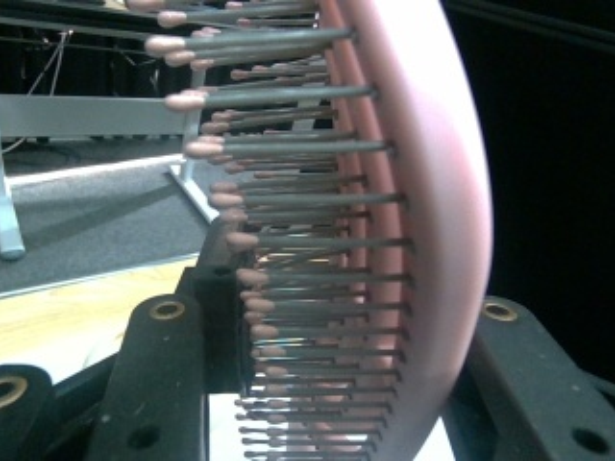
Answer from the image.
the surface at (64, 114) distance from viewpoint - 145 cm.
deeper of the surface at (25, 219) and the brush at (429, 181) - The surface at (25, 219).
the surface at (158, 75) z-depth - 178 cm.
